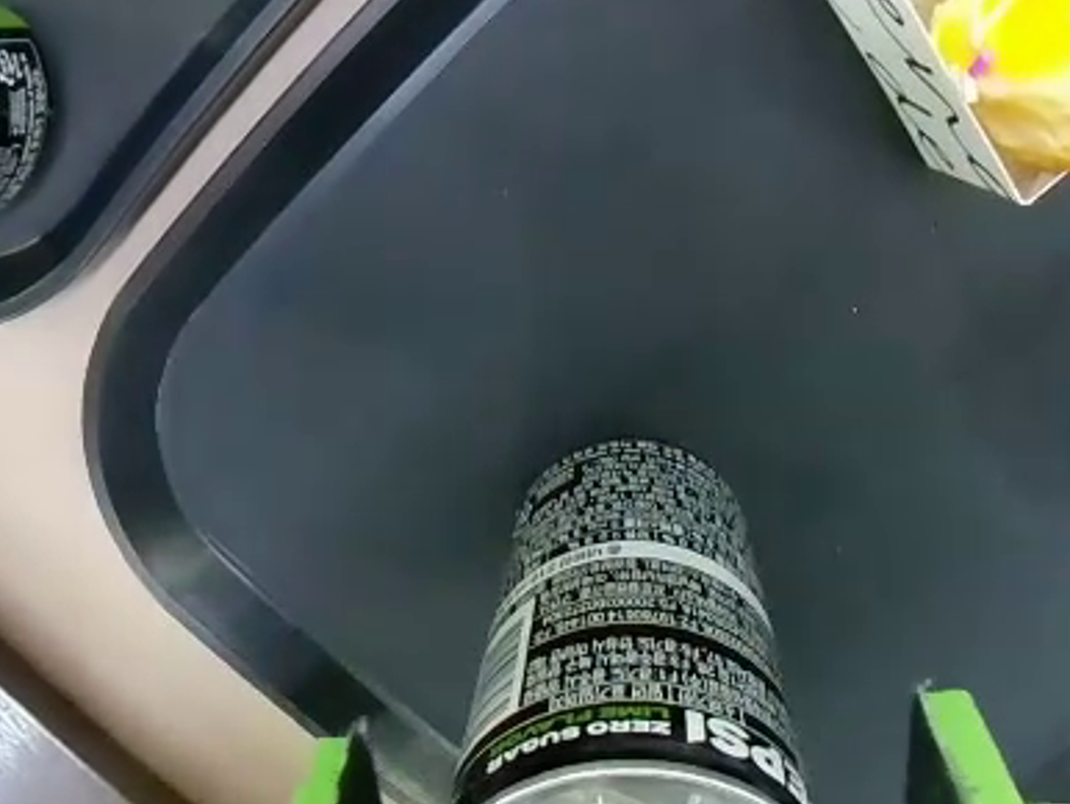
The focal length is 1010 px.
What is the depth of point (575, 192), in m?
0.200
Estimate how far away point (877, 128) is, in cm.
19.2
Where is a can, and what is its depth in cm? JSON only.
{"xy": [636, 688], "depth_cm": 12.6}
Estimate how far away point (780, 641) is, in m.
0.238
